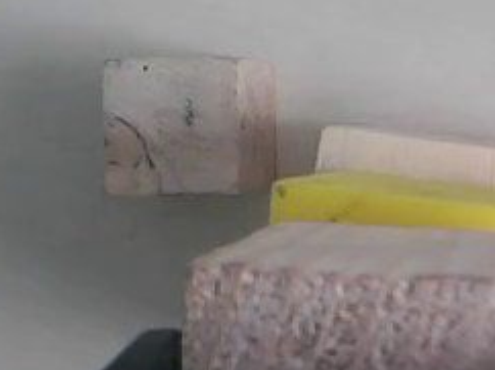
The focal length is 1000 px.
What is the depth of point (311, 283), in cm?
10.2
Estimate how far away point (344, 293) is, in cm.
10.2
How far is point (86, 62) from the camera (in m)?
0.332
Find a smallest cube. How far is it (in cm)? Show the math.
Position in the image: (187, 119)
Opposite edges: (105, 127), (275, 123)
Apparent size = sqrt((275 - 105)**2 + (127 - 123)**2) = 170 px
Physical size ~ 5.0 cm
Distance from the camera = focal length * physical size / apparent size = 1000 * 5.0 / 170 = 29.4 cm
